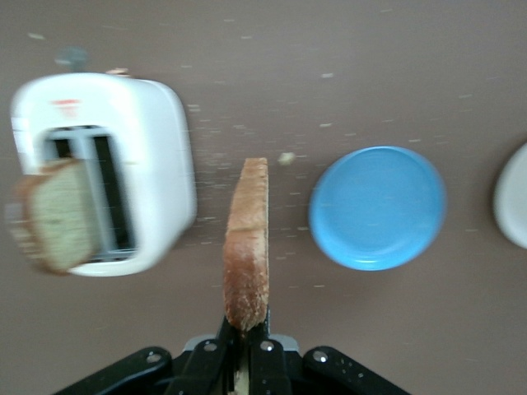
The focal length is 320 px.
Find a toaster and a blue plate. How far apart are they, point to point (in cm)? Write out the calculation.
Toaster: pixel (121, 123), depth ≈ 31.7 cm
Blue plate: pixel (377, 206), depth ≈ 50.1 cm
Difference across the image ≈ 33.1 cm
Depth difference = 50.1 − 31.7 = 18.4 cm
Total distance = √(difference across the image² + depth difference²) = √(33.1² + 18.4²) = 37.9 cm
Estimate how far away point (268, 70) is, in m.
0.453
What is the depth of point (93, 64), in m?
0.451
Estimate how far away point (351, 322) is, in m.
0.567
